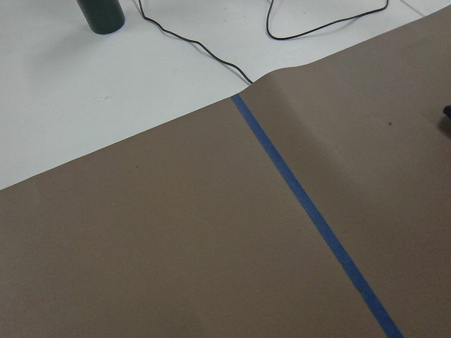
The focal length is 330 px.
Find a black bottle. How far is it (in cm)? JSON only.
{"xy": [103, 14], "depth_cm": 60.8}
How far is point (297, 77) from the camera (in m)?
0.376
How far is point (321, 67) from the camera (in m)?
0.383
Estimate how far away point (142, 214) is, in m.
0.307
